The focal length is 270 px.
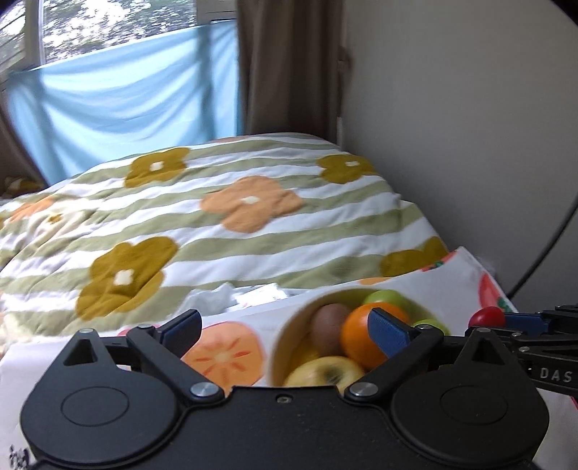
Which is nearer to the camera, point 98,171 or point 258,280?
point 258,280

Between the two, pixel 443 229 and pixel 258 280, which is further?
pixel 443 229

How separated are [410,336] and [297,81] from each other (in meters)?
1.381

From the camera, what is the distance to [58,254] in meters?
0.609

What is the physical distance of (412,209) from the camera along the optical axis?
72.2 cm

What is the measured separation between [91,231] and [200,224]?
384mm

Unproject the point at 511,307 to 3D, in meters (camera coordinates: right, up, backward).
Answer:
(0.289, -0.072, -0.247)

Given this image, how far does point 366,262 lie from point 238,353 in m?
0.424

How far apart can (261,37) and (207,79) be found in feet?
1.233

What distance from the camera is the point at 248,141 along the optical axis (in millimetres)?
1065

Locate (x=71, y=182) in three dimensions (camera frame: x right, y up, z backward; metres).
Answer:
(-0.921, 0.296, -0.861)

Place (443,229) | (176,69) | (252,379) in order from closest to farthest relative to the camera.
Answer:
(252,379), (443,229), (176,69)

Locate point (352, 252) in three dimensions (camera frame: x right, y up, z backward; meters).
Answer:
(0.158, -0.004, -0.620)

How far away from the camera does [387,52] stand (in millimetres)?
810

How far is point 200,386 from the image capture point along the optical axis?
0.063 m

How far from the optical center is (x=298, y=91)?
1.196m

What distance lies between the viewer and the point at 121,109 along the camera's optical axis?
1.060 metres

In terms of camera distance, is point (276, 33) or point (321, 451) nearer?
point (321, 451)

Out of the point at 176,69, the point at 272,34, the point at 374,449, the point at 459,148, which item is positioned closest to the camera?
the point at 374,449

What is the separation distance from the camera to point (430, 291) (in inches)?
12.64

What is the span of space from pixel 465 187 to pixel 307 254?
58.7 cm

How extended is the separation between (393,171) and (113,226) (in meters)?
1.079

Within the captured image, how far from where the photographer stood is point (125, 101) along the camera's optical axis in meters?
1.046
